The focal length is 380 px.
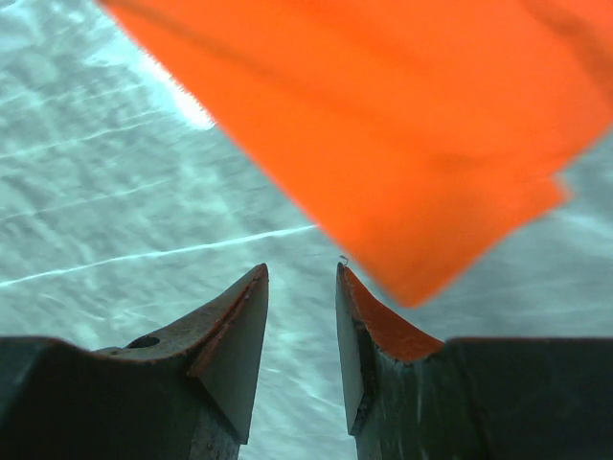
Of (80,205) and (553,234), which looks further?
(80,205)

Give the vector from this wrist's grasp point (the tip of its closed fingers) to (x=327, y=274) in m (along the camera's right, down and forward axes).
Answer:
(0.013, 0.009, 0.071)

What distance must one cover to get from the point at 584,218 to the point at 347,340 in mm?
165

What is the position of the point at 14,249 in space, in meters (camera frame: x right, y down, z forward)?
(-0.192, 0.014, 0.239)

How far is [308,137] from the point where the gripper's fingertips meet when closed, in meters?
0.08

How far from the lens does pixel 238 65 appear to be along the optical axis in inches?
7.32

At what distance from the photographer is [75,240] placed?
0.23 m

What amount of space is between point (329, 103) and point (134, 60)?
0.10m

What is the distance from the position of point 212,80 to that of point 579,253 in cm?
21.4

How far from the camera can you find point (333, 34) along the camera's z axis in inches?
6.91

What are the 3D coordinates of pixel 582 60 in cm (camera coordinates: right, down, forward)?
(12.3, -7.6, 17.0)

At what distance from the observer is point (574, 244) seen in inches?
7.86

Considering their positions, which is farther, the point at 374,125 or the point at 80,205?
the point at 80,205

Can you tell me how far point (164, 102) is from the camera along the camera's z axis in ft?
0.65

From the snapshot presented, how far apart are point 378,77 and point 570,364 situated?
0.17 m

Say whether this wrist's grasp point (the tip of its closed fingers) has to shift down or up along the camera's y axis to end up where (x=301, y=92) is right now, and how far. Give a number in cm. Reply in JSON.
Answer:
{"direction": "up", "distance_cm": 8.6}

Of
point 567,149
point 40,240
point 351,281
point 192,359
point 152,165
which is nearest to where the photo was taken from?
point 192,359

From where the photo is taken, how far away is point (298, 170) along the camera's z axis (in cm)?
20.1

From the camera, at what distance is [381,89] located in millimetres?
183

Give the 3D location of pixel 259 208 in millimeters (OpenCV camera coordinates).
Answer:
(-31, -11, 212)

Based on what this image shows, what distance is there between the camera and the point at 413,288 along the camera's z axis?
0.22m

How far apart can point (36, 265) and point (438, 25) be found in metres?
0.27

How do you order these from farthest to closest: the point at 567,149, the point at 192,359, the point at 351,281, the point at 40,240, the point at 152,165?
the point at 40,240
the point at 152,165
the point at 567,149
the point at 351,281
the point at 192,359

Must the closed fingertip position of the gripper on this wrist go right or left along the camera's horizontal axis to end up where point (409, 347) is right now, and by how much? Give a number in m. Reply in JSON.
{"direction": "right", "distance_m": 0.024}

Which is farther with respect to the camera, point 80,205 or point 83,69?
point 80,205

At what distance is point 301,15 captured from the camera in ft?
0.57

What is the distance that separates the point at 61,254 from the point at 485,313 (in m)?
0.26
